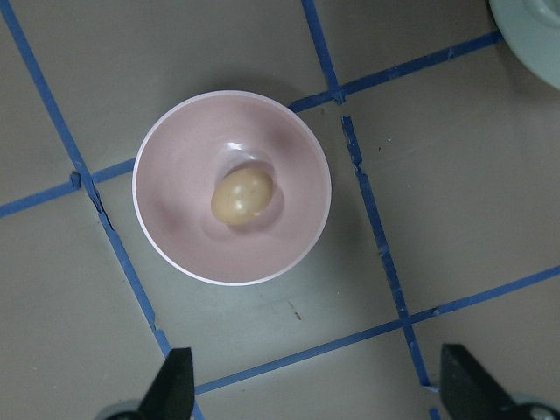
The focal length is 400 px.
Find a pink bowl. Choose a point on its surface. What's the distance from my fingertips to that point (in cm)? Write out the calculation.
Where the fingertips would meet: at (313, 356), depth ≈ 16.0 cm
Pink bowl: at (216, 133), depth ≈ 33.7 cm
Forward = object depth - fingertip depth = 33.7 - 16.0 = 17.7 cm
Right of the fingertips ≈ -6.8 cm
Down from the fingertips ≈ -12.2 cm
Total distance = √(forward² + right² + down²) = √(17.7² + (-6.8)² + (-12.2)²) = 22.5 cm
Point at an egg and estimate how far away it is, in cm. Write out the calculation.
Location: (241, 196)
Opposite edges: (218, 220), (265, 172)
Size in the image = √((265 - 218)² + (220 - 172)²) = 67 px
Physical size ≈ 5.6 cm
Depth = focal length × physical size / size in the image = 400 × 5.6 / 67 = 33.4 cm
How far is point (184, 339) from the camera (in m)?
0.396
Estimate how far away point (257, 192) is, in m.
0.331
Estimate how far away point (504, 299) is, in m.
0.402
